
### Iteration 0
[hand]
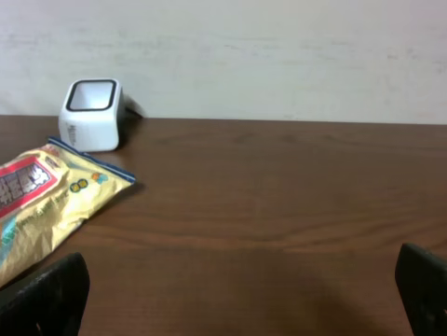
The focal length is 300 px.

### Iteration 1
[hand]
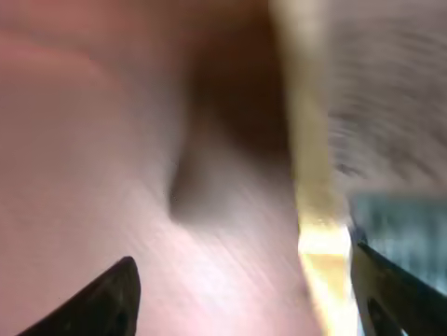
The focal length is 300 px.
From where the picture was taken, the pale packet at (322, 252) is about 11 cm away.
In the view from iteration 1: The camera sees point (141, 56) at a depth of 10 cm.
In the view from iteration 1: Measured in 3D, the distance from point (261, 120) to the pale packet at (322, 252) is 6 cm.
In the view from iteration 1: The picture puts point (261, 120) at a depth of 10 cm.
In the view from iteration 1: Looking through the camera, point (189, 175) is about 11 cm away.
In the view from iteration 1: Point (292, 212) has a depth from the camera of 11 cm.
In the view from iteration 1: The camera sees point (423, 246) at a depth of 11 cm.
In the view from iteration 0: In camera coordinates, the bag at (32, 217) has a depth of 30 cm.
